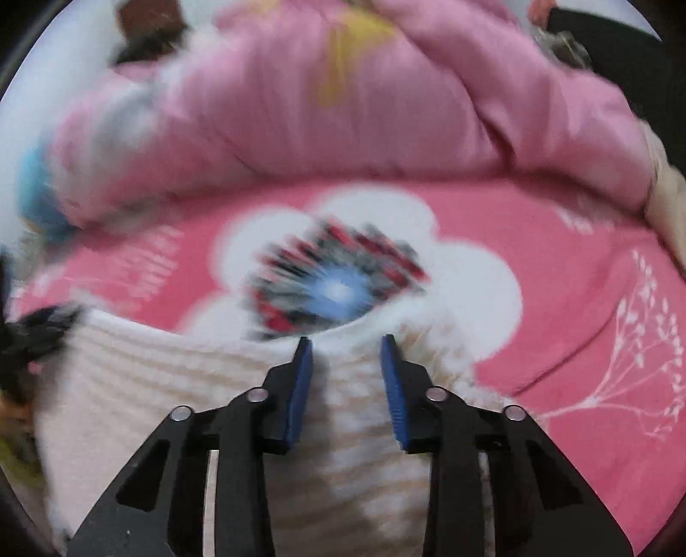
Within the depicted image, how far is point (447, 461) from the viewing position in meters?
0.05

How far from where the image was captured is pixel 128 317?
191 millimetres

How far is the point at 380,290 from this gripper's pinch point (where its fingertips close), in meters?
0.06

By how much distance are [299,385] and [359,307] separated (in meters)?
0.09

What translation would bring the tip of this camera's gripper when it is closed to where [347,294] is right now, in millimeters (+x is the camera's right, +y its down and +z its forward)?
(-3, -28, 47)

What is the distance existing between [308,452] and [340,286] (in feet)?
0.36

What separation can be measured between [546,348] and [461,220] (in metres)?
0.12

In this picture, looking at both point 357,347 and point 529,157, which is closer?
point 357,347

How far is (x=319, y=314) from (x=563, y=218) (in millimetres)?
241

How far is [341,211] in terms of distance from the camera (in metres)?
0.22

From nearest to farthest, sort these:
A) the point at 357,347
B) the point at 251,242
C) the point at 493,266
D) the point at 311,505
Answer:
the point at 311,505 → the point at 357,347 → the point at 493,266 → the point at 251,242

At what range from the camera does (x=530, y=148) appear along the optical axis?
0.18 m

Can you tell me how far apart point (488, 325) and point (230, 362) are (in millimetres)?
155

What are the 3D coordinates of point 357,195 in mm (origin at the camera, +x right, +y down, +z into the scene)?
(7, -79, 233)

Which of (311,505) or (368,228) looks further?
(368,228)

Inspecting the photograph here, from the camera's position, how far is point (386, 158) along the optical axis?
23.0cm

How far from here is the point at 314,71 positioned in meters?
0.17

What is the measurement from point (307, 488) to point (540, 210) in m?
0.28

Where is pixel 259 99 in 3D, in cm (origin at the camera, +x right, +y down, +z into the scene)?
(-8.6, -17.2, 19.6)

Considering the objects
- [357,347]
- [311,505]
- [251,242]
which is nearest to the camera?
[311,505]

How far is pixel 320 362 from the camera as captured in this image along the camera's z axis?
128 millimetres

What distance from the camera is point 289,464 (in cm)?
9.2

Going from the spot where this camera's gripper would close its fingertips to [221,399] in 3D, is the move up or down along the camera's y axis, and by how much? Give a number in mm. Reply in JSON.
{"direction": "down", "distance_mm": 26}

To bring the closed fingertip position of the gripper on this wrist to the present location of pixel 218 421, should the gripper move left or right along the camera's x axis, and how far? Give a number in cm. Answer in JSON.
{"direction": "left", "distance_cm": 4.3}

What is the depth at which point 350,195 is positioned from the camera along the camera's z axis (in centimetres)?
23.4

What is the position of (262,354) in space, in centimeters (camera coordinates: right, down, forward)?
(-4.7, 3.9, 13.1)
